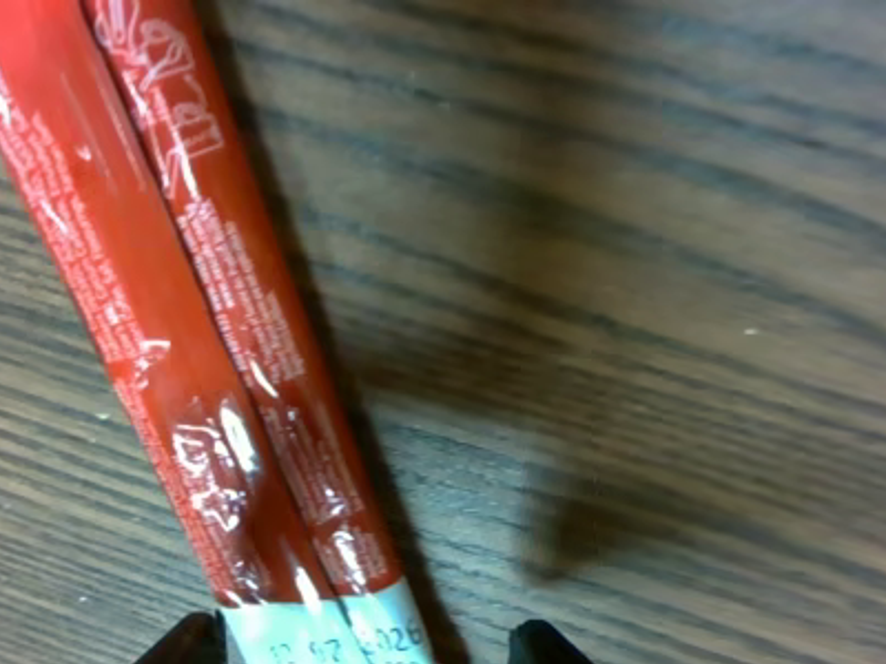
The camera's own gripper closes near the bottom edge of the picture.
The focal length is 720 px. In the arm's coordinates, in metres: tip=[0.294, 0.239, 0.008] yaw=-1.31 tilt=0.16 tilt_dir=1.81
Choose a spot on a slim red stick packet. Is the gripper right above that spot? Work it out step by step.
Slim red stick packet: at (209, 353)
Going straight down, the gripper lands at: (382, 611)
Offset right in the image ≈ -0.023 m
Offset up in the image ≈ 0.038 m
Image right, in the arm's axes = (cos(yaw), sin(yaw)) = (cos(-1.31), sin(-1.31)) = (0.258, -0.966)
Image up, in the arm's axes = (-sin(yaw), cos(yaw)) = (0.966, 0.258)
Move = offset right × image right + offset up × image up = -0.023 × (0.258, -0.966) + 0.038 × (0.966, 0.258) = (0.031, 0.032) m
Target = tip + move = (0.294, 0.239) + (0.031, 0.032) = (0.325, 0.271) m
Length of the move = √(0.031² + 0.032²) = 0.045 m
Lined up (within 0.02 m)? 0.045 ≥ 0.02, so no
